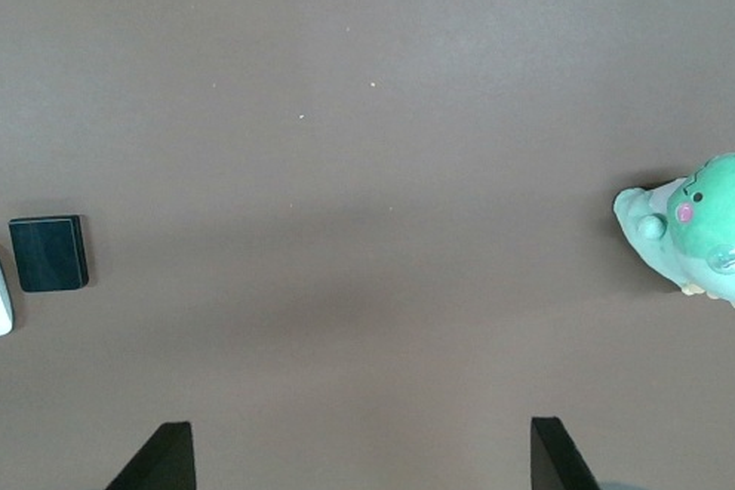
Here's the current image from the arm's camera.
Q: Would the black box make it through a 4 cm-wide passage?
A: No
